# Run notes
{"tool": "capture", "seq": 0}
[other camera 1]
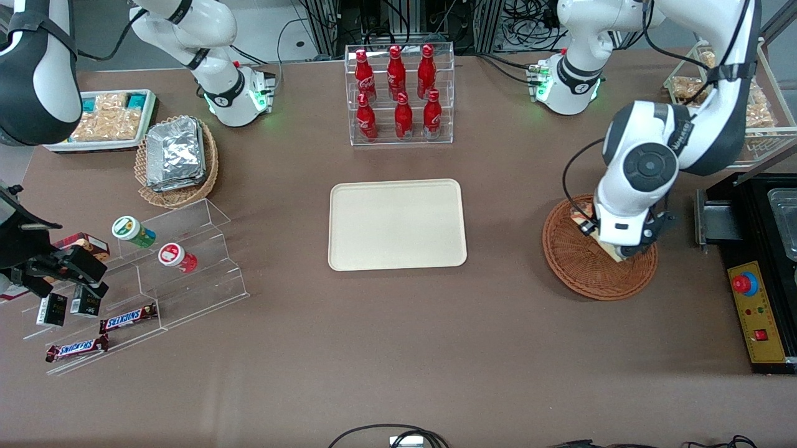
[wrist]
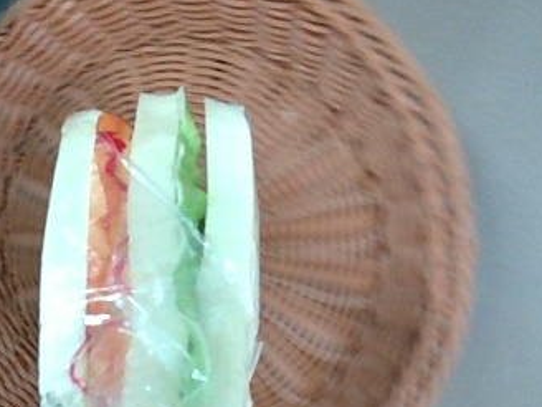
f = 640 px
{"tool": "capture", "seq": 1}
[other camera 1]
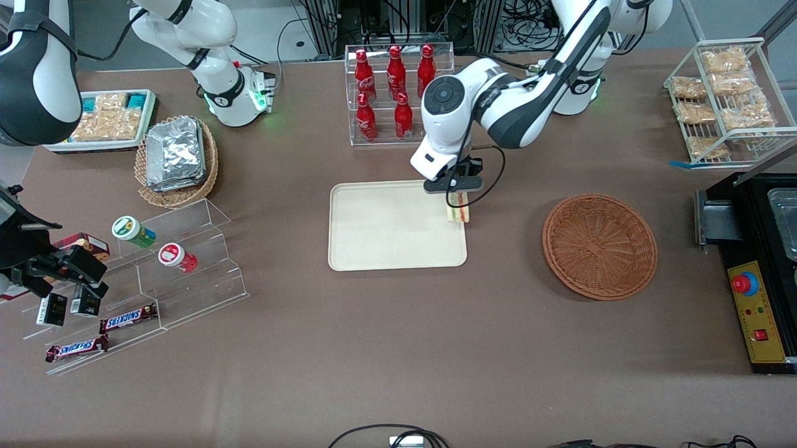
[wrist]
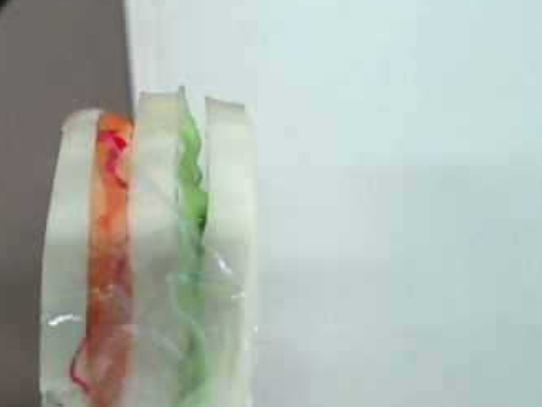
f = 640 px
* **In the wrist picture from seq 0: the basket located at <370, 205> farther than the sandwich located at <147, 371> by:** 21 cm
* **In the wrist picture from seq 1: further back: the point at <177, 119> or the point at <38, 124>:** the point at <38, 124>
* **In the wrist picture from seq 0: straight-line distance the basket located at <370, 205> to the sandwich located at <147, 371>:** 23 cm
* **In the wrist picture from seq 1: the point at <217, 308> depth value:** 11 cm
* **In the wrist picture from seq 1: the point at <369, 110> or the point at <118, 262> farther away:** the point at <369, 110>
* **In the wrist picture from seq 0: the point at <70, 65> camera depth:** 35 cm
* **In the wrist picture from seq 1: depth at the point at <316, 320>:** 30 cm
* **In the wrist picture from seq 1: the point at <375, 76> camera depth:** 29 cm
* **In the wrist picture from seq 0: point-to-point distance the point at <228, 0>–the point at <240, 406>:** 24 cm
